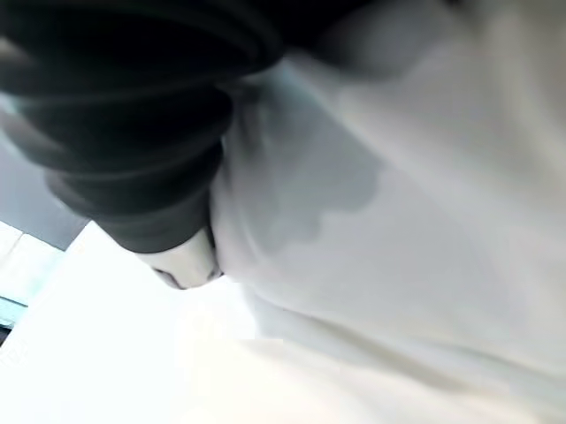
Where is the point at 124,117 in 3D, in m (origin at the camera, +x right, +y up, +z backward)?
(-0.034, 0.025, -0.065)

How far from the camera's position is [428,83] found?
9.2cm

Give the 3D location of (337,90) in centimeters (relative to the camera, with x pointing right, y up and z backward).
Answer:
(1.9, 3.8, -8.0)

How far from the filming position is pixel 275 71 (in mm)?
83

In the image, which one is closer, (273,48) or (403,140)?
(273,48)

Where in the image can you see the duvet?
(398,221)

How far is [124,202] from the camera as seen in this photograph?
0.088m

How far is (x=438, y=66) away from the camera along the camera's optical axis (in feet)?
0.294

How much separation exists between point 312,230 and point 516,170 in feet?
0.225

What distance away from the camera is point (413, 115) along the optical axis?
0.313ft

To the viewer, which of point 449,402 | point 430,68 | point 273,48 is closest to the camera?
point 273,48

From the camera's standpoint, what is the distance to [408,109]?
0.313 feet

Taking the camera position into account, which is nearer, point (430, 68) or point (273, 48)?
point (273, 48)

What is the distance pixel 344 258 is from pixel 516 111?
2.76 inches

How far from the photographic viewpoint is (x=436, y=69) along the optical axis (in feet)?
0.295

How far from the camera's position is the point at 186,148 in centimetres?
7.6

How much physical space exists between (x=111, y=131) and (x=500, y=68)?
4.45 inches

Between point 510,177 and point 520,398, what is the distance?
0.364ft
